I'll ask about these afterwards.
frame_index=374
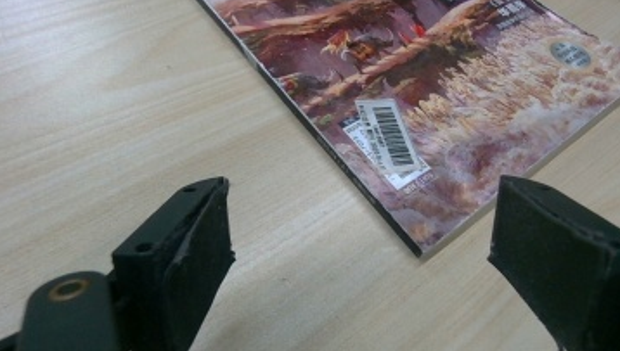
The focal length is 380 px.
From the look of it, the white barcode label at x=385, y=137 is 6.6 in from the camera.
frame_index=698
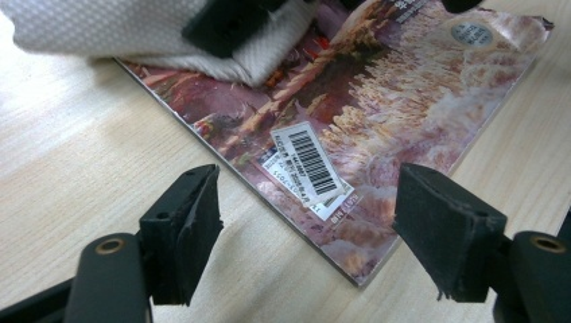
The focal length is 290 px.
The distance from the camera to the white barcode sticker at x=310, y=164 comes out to 5.1 in.
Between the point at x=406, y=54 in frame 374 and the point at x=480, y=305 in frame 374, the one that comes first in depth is the point at x=480, y=305 in frame 374.
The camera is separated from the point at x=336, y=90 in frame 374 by 7.1 in.
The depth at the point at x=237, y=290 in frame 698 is 4.3 in.
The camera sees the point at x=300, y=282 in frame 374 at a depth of 5.2 in.
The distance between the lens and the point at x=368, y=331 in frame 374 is 5.0 in.
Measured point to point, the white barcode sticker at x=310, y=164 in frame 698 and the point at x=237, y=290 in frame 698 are 2.3 in apart.
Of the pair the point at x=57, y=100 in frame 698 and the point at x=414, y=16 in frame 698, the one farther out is the point at x=414, y=16 in frame 698.
